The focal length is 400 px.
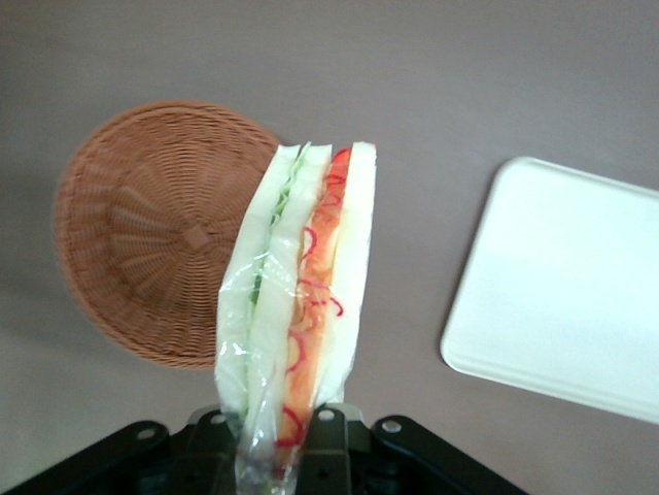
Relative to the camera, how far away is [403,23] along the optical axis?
42.7 centimetres

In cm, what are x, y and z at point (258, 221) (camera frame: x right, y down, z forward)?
(-2.7, -1.1, 14.5)

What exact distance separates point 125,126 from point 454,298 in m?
0.41

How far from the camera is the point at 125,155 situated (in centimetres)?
44.0

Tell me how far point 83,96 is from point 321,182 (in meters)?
0.44

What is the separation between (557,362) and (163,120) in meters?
0.54

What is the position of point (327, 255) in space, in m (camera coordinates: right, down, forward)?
(-0.002, 0.001, 0.137)

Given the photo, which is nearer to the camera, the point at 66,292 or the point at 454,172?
the point at 454,172

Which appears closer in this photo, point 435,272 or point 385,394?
point 435,272

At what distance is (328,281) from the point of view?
0.13 m

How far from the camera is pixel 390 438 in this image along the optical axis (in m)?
0.10

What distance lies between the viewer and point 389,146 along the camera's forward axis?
452mm

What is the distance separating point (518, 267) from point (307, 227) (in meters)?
0.40

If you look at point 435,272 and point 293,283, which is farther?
point 435,272

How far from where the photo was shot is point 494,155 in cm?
44.9

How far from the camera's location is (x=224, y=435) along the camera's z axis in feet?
0.34

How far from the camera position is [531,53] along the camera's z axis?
42.7 cm

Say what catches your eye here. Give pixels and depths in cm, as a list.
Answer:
- round dark-brown wicker basket [144, 238]: 47.6 cm
- cream tray [562, 277]: 47.0 cm
- sandwich [299, 299]: 12.9 cm
